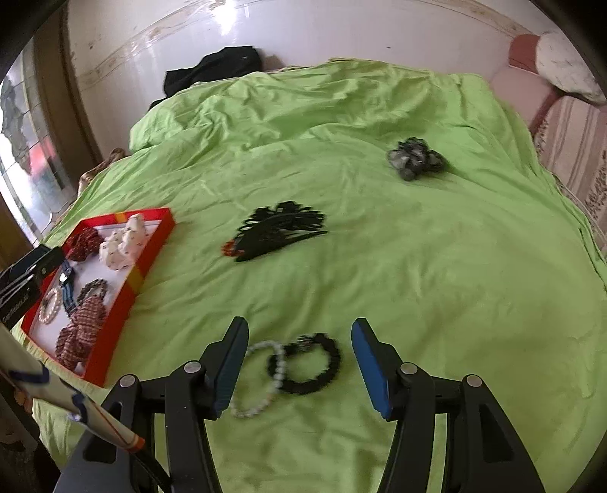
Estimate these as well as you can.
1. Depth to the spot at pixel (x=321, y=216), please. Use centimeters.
24.9 cm.
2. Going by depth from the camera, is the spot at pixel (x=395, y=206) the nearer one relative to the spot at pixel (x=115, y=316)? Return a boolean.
False
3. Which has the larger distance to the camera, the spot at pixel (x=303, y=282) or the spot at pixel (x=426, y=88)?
The spot at pixel (x=426, y=88).
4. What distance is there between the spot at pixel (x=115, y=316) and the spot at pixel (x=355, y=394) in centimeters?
25.0 cm.
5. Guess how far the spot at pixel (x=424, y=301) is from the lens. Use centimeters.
19.8 cm.
